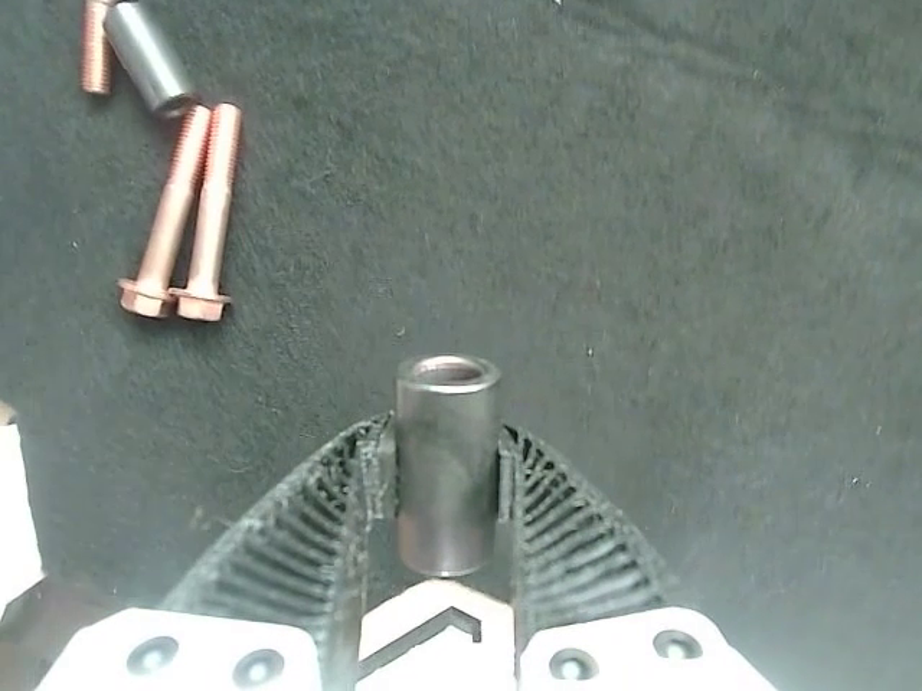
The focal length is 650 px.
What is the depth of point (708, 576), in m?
0.24
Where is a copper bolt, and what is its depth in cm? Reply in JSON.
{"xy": [146, 295], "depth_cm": 23.0}
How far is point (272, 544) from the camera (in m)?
0.09
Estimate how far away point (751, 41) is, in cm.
22.7
